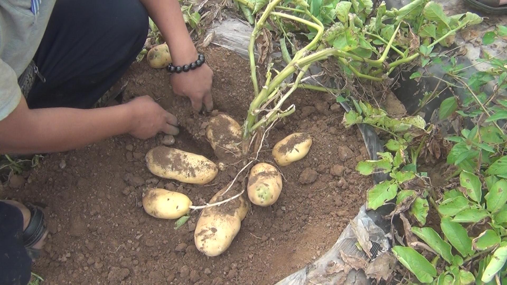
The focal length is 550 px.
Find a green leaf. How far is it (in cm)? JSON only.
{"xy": [415, 263], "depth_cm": 84.3}
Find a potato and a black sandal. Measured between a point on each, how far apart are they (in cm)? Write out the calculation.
Potato: pixel (220, 222), depth ≈ 91.6 cm
Black sandal: pixel (34, 230), depth ≈ 95.6 cm
Offset across the image ≈ 32.8 cm
Depth offset = 95.6 − 91.6 = 4.0 cm
Total distance = √(offset across the image² + depth offset²) = √(32.8² + 4.0²) = 33.0 cm
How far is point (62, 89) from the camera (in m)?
1.045
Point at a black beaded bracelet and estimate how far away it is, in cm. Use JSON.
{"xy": [187, 66], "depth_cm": 101.3}
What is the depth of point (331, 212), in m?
0.949
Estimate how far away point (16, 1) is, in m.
0.757
